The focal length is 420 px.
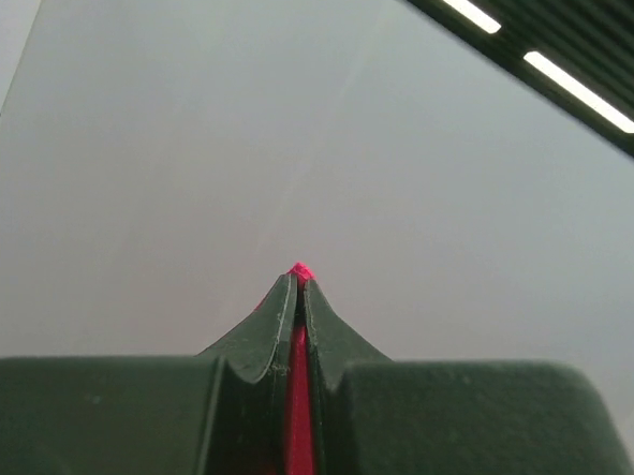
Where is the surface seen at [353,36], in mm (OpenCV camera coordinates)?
(50, -277, 580)

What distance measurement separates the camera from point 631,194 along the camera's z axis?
72.8 cm

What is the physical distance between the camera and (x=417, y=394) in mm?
32

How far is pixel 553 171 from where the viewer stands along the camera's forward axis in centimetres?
69.0

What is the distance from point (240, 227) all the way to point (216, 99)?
7.35 inches

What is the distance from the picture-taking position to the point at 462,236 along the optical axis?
0.70m

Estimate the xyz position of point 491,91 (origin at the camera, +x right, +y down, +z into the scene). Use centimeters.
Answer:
(26.2, -21.8, 63.5)

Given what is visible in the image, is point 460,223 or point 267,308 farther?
point 460,223

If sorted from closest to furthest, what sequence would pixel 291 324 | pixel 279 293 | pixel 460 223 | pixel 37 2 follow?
pixel 291 324
pixel 279 293
pixel 37 2
pixel 460 223

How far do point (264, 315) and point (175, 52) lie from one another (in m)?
0.54

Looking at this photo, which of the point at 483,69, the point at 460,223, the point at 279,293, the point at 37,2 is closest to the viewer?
the point at 279,293

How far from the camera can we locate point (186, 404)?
0.03m

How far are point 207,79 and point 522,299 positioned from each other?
636 mm

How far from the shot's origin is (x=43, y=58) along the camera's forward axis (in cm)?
51.7

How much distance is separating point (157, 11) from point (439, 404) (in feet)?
2.03

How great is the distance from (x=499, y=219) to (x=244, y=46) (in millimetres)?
478

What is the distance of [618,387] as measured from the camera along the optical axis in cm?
84.8

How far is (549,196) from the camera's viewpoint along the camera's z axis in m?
0.70

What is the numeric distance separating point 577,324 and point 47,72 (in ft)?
3.11

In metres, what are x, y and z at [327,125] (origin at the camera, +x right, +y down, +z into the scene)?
(0.015, -0.161, 0.609)

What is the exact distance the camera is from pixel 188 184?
1.964 ft

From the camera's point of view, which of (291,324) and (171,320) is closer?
(291,324)

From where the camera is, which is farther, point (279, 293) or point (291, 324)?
point (279, 293)
